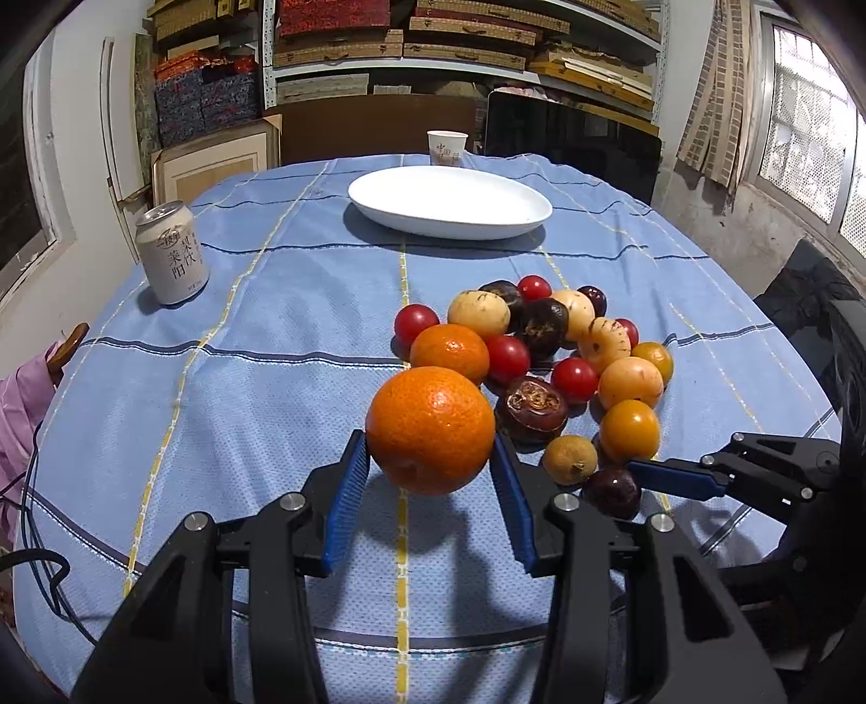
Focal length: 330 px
<question>Which object has less sideways clearance from the picture's right border, the drink can at 171,253 or the large orange at 432,430?
1: the drink can
2: the large orange</question>
<answer>2</answer>
<question>A curtain is lowered over the photo from its top edge. Which of the large orange at 432,430 or the drink can at 171,253 gets covered first?
1: the large orange
2: the drink can</question>
<answer>2</answer>
<question>When the wrist drifts right in the image from above the drink can at 171,253, is it going away from or toward the large orange at 432,430?
1: toward
2: away from</question>
<answer>1</answer>
